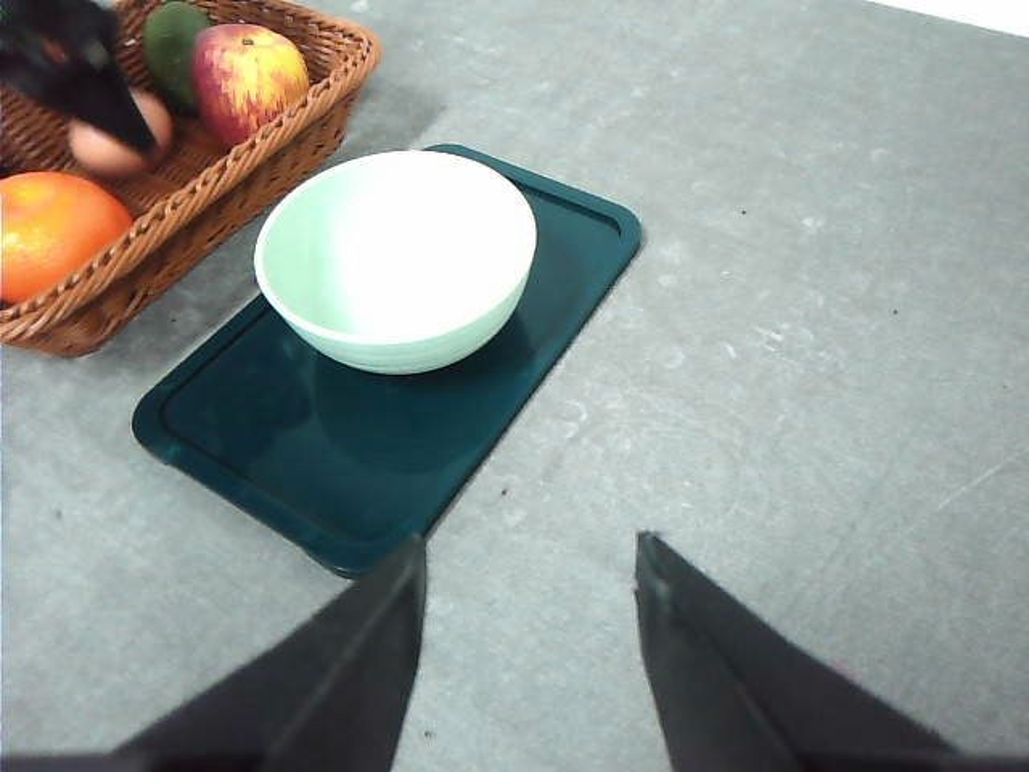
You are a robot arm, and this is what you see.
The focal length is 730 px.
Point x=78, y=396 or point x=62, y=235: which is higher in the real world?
Point x=62, y=235

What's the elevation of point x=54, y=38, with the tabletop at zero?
12.7 cm

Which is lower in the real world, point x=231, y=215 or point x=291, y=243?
Point x=231, y=215

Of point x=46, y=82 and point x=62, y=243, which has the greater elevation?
Point x=46, y=82

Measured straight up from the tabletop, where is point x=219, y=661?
0.0 cm

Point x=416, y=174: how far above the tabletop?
5.1 cm

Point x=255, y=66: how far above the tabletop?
7.4 cm

